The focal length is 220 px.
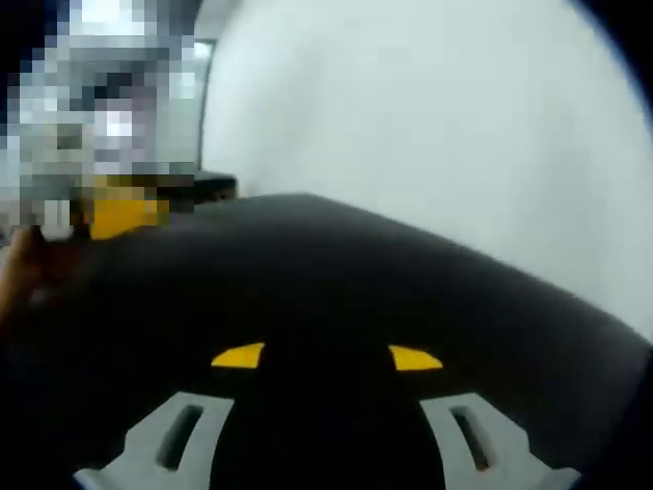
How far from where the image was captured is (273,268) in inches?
8.72

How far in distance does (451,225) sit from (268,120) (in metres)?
0.77

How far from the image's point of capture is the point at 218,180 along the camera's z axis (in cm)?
106.4

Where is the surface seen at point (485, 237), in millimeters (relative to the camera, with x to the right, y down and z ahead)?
(269, -14, 302)

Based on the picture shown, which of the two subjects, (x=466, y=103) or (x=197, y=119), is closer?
(x=466, y=103)

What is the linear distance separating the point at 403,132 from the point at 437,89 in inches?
4.75

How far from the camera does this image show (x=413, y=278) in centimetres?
21.8

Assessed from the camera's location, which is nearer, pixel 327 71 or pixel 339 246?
pixel 339 246

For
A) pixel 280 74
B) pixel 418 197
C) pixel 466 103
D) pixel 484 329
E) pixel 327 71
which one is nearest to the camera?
pixel 484 329

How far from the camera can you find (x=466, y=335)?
0.13m

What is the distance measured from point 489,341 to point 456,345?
34mm

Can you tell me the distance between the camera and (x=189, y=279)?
183mm

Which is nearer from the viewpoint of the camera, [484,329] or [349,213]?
[484,329]

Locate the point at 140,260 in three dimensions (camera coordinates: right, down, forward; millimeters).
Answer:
(-234, 18, 203)

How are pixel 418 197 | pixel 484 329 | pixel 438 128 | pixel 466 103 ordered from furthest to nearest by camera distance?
pixel 418 197
pixel 438 128
pixel 466 103
pixel 484 329

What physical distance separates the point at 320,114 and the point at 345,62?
0.17 meters

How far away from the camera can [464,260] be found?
27.1cm

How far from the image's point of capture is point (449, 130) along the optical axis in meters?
0.31

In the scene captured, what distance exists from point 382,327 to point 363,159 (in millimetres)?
428

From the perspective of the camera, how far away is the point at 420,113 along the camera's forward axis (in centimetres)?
34.1

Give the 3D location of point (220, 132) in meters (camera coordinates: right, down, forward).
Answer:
(-0.698, -0.747, 1.194)

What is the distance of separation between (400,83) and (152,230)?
0.56 m

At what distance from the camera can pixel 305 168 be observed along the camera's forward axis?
0.65 meters
